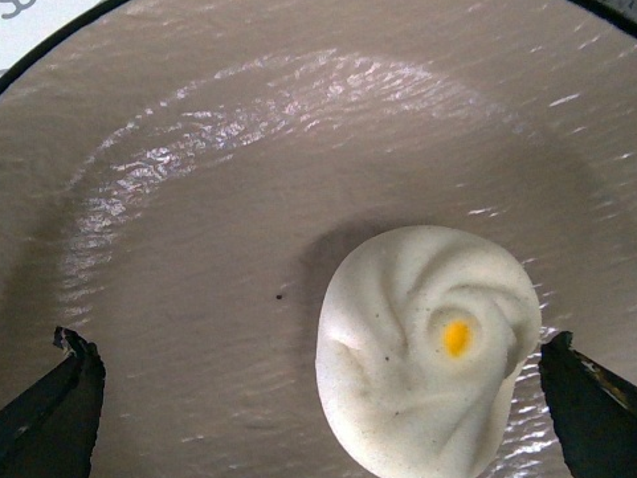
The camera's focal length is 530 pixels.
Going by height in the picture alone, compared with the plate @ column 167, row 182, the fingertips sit lower.
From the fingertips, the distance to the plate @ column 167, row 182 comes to 7.1 centimetres.
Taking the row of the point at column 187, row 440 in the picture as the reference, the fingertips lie above it.
